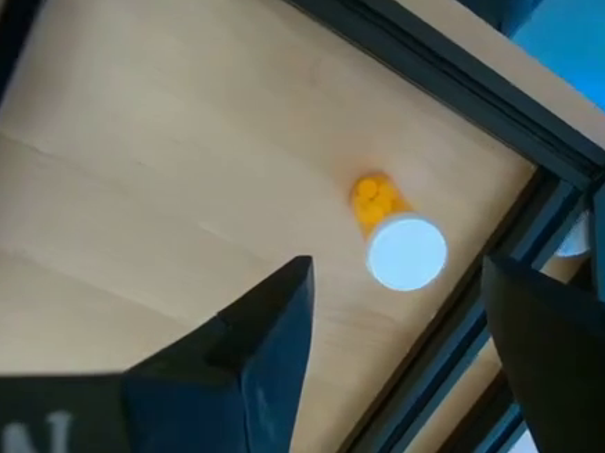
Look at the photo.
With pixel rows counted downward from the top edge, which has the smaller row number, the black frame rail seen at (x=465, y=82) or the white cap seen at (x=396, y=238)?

The black frame rail.

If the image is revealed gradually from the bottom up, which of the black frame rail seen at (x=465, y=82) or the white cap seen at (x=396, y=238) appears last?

The black frame rail.

